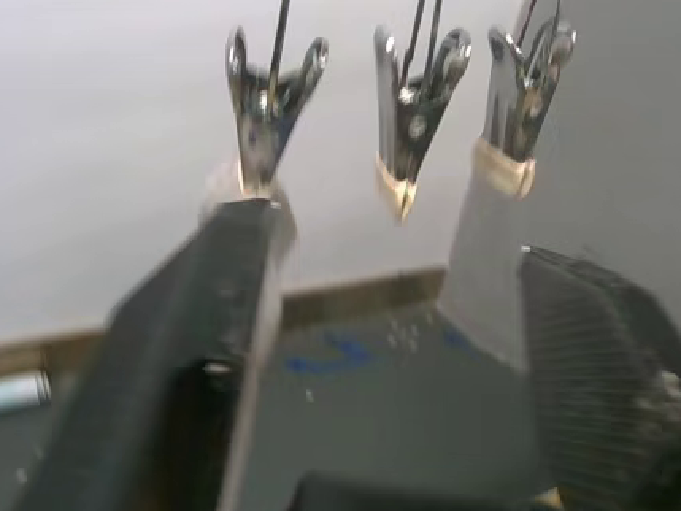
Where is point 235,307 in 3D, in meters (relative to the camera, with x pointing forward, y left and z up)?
(0.072, 0.012, -0.006)

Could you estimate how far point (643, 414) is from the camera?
2.72 inches

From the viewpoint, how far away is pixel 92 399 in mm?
62

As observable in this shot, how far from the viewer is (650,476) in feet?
0.22

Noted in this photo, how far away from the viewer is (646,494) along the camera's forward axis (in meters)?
0.07

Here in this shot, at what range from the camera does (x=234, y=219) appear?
0.09 meters

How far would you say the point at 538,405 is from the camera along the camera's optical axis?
0.296ft

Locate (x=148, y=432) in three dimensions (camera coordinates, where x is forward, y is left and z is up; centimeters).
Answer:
(5.9, 1.8, -1.6)

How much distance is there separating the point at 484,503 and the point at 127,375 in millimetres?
36

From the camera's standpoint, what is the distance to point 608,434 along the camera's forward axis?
0.07 meters

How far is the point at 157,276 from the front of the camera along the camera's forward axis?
78 millimetres

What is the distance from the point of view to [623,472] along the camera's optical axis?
2.78 inches

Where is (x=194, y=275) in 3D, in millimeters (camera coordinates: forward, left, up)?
(76, 18, -2)

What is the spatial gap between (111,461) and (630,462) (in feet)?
0.18

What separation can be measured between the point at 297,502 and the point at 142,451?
0.051 feet

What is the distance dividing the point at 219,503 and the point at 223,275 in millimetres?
25
